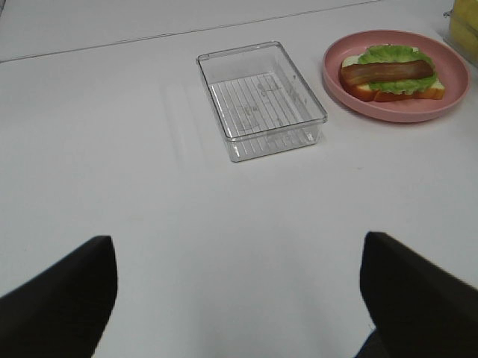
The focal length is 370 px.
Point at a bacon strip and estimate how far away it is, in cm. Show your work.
Position in the image: (357, 74)
Endpoints: (342, 76), (431, 66)
Apparent size = sqrt((431 - 342)^2 + (76 - 66)^2) = 90 px
Physical size: about 12.8 cm
Distance from the camera = focal length * physical size / apparent size = 370 * 12.8 / 90 = 52.6 cm
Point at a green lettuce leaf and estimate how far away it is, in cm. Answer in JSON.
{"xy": [381, 52], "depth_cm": 57.6}
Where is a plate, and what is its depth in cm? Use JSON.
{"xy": [453, 72], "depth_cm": 56.0}
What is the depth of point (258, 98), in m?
0.56
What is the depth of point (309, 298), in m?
0.36
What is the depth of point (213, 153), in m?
0.49
